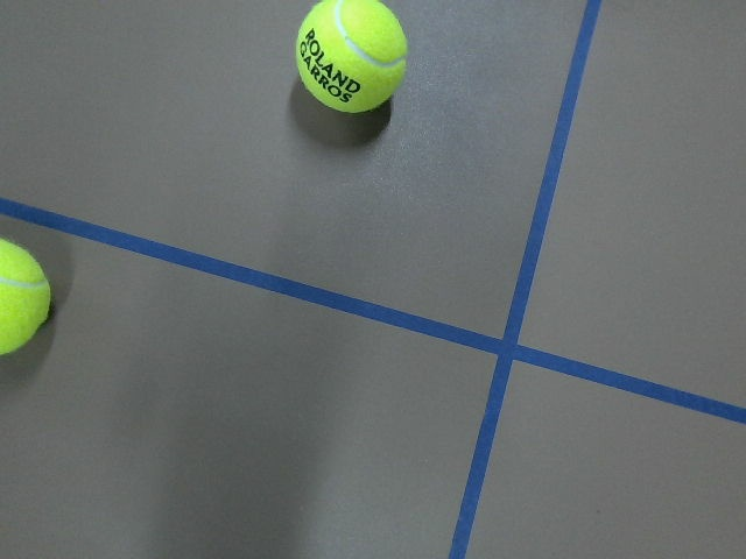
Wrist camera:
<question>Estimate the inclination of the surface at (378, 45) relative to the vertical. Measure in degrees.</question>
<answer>65</answer>
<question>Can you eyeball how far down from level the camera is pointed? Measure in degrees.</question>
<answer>83</answer>
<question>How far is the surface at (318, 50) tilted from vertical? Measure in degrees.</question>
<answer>41</answer>
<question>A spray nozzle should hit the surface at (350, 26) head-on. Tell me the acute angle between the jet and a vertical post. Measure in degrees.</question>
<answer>3</answer>
